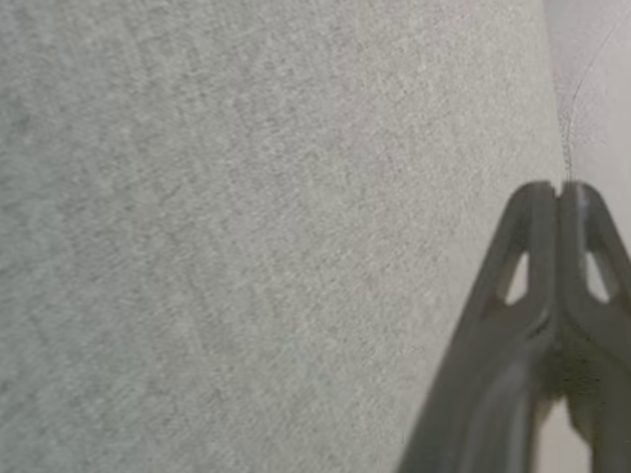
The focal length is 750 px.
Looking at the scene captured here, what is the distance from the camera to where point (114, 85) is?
149mm

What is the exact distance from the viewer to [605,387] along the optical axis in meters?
0.068

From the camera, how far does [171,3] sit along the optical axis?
0.519ft

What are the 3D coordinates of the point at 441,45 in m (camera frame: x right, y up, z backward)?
(0.041, 0.066, -0.255)

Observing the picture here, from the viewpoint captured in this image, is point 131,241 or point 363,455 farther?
point 363,455

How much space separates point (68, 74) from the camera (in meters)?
0.142

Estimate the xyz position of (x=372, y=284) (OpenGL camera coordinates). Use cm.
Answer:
(1.6, -1.4, -22.0)

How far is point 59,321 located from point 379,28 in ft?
0.396

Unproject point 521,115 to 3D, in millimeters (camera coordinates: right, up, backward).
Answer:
(91, 54, -331)

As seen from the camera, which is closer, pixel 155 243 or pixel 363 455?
pixel 155 243

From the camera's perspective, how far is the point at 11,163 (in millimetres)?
136

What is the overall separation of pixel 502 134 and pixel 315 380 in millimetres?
151

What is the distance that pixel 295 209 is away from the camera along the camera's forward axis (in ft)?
0.627

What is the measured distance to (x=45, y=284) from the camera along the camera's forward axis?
0.143m

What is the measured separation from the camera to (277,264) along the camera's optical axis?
7.36 inches

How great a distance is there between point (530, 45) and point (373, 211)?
181 millimetres

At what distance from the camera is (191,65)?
6.41 inches

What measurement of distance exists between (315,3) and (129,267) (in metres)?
0.082

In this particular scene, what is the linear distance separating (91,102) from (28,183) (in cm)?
1.8
